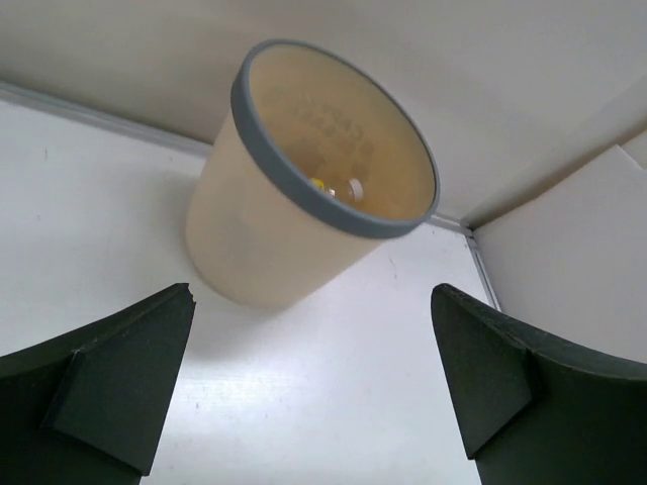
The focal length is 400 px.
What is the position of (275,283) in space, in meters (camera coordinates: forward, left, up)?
(0.442, 0.057, -0.039)

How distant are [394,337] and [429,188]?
0.935 ft

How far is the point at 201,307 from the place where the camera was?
47.9cm

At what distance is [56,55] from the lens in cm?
48.7

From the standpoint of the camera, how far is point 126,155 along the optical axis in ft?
1.74

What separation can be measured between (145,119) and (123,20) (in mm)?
143

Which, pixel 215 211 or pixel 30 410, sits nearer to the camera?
pixel 30 410

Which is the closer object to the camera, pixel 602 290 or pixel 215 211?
pixel 215 211

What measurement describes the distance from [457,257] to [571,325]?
256mm

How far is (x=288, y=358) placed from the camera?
1.670 ft

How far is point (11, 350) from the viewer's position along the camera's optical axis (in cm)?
35.8

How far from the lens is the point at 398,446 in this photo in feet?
1.75

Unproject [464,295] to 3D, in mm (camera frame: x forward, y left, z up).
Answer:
(125, -44, -15)

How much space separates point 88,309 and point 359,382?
349 mm

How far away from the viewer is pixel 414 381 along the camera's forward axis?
1.995 feet

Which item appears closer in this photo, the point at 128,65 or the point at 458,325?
the point at 458,325

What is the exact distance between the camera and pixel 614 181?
0.78 m

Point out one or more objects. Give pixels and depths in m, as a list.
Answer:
- bin (262, 231): 0.380 m
